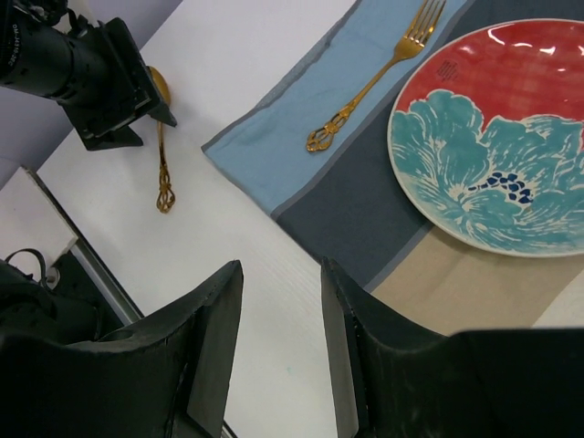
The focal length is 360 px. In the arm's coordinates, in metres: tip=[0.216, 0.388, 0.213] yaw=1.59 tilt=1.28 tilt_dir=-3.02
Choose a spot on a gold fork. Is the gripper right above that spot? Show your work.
Gold fork: at (411, 45)
Where the gripper would land: (357, 320)
Offset right in the image ~ 0.080 m
Offset up in the image ~ 0.266 m
Image right, in the arm's axes = (cos(yaw), sin(yaw)) = (cos(1.59), sin(1.59)) = (-0.019, 1.000)
Image up, in the arm's axes = (-sin(yaw), cos(yaw)) = (-1.000, -0.019)
Move = offset right * image right + offset up * image up = 0.080 * (-0.019, 1.000) + 0.266 * (-1.000, -0.019) = (-0.268, 0.075) m
New position = tip + move = (0.216, 0.388) + (-0.268, 0.075) = (-0.052, 0.463) m
Length of the move = sqrt((-0.268)**2 + 0.075**2) = 0.278 m
Lined up (within 0.02 m)? 0.278 >= 0.02, so no
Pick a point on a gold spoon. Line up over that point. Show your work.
Gold spoon: at (165, 201)
Where the gripper would land: (357, 320)
Offset right in the image ~ -0.211 m
Offset up in the image ~ 0.145 m
Image right, in the arm's axes = (cos(yaw), sin(yaw)) = (cos(1.59), sin(1.59)) = (-0.019, 1.000)
Image up, in the arm's axes = (-sin(yaw), cos(yaw)) = (-1.000, -0.019)
Move = offset right * image right + offset up * image up = -0.211 * (-0.019, 1.000) + 0.145 * (-1.000, -0.019) = (-0.141, -0.214) m
New position = tip + move = (0.216, 0.388) + (-0.141, -0.214) = (0.075, 0.174) m
Length of the move = sqrt((-0.141)**2 + (-0.214)**2) = 0.256 m
Already lined up (within 0.02 m)? 0.256 >= 0.02, so no
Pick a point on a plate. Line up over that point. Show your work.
Plate: at (485, 132)
Where the gripper would land: (357, 320)
Offset right in the image ~ 0.127 m
Offset up in the image ~ 0.151 m
Image right, in the arm's axes = (cos(yaw), sin(yaw)) = (cos(1.59), sin(1.59)) = (-0.019, 1.000)
Image up, in the arm's axes = (-sin(yaw), cos(yaw)) = (-1.000, -0.019)
Move = offset right * image right + offset up * image up = 0.127 * (-0.019, 1.000) + 0.151 * (-1.000, -0.019) = (-0.153, 0.124) m
New position = tip + move = (0.216, 0.388) + (-0.153, 0.124) = (0.063, 0.512) m
Length of the move = sqrt((-0.153)**2 + 0.124**2) = 0.197 m
Already lined up (within 0.02 m)? 0.197 >= 0.02, so no
